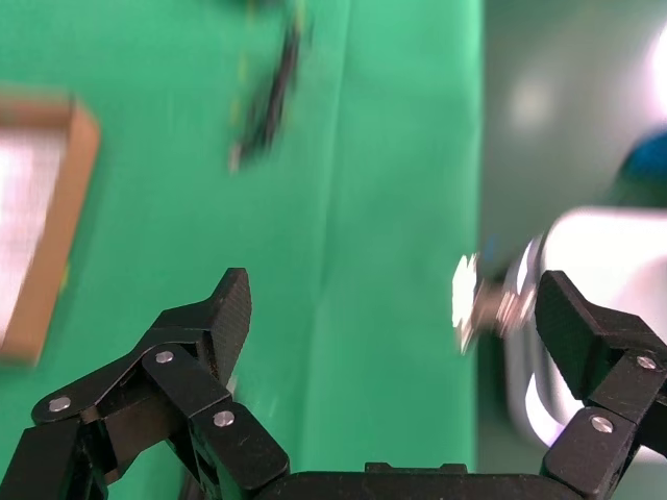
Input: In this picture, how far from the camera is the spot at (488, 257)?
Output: 42.8 cm
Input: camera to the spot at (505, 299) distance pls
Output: 41.5 cm
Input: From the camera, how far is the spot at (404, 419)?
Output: 38.5 cm
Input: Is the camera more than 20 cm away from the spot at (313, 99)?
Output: yes
